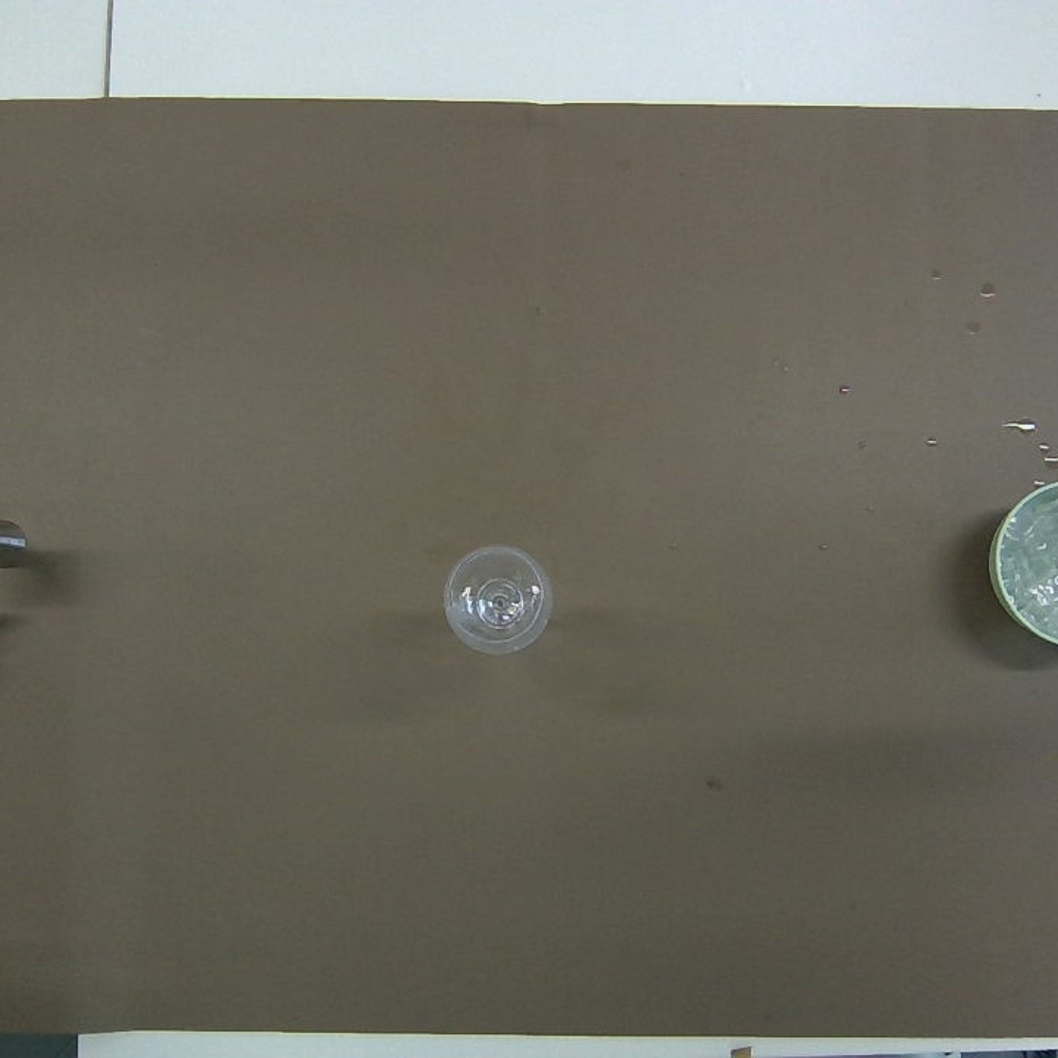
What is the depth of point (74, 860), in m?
0.816
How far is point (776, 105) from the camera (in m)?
0.898
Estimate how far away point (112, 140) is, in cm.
89.1
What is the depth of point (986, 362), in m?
0.876
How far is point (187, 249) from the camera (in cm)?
88.5
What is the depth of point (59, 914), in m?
0.814
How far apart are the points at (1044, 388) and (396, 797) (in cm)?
65.8
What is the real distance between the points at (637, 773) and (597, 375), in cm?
34.2
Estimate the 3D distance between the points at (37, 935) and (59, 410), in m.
0.436
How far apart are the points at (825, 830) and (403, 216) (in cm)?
63.9
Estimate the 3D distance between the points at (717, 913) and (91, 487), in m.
0.632
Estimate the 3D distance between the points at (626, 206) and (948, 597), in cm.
43.7
